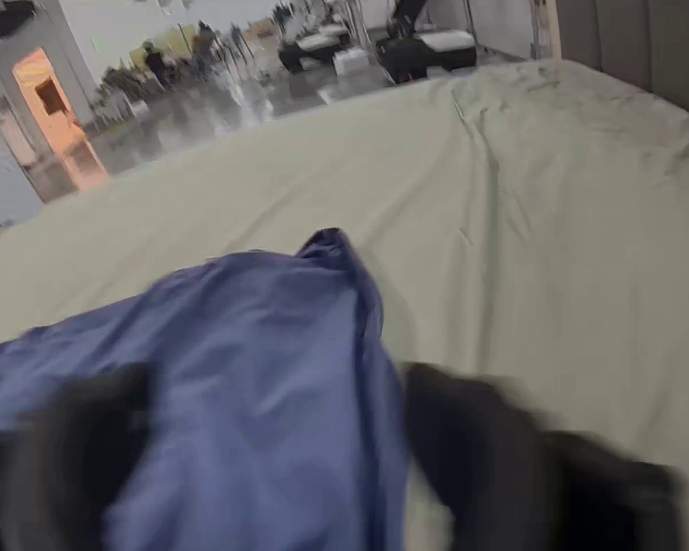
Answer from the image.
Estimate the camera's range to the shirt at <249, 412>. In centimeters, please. 20 cm.
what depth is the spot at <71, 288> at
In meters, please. 0.35 m.
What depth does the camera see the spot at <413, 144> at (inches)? 18 in.
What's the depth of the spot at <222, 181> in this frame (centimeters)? 49 cm.
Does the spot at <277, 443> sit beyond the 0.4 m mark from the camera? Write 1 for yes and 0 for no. 0
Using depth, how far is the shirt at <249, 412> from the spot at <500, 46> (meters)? 3.16 m.
